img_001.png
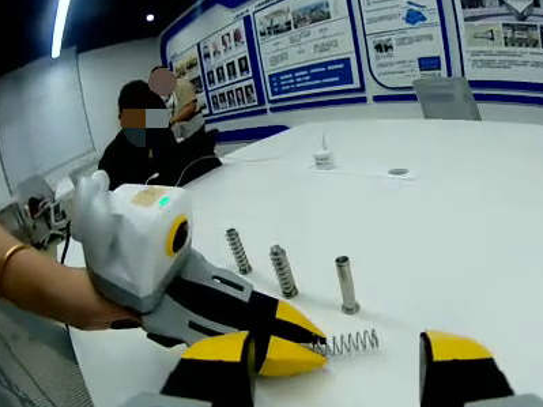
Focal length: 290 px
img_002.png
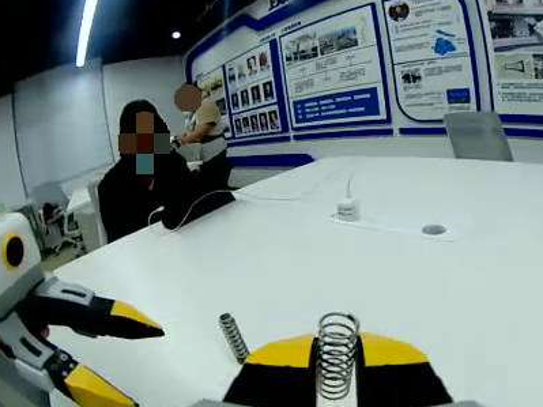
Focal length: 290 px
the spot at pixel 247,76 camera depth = 132 in
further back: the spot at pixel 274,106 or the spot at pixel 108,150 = the spot at pixel 108,150
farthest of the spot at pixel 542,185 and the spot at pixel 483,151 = the spot at pixel 483,151
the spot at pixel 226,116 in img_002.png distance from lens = 157 in
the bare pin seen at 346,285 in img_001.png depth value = 9 in
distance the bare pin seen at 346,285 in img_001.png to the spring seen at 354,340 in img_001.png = 2 in
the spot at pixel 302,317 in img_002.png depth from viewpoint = 12 in
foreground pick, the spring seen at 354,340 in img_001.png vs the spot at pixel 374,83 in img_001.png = the spring seen at 354,340 in img_001.png
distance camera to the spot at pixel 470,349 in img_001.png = 3 in
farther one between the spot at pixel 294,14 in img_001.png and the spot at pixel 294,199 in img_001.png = the spot at pixel 294,14 in img_001.png
